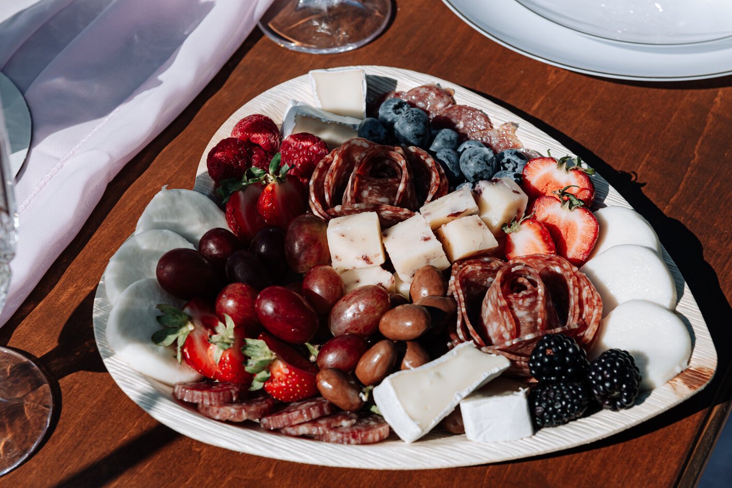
- What's the strawberry at (203, 341)'s width? Use m.
- 0.027 m
- Check which is bigger: the salami slice at (240, 409) or the soft white cheese block at (434, 390).
- the soft white cheese block
- How long is the charcuterie platter from one end to the other? Use m.
- 0.277 m
- Give me the depth of the sliced cured meat at (321, 424). Use m.
- 0.410 m
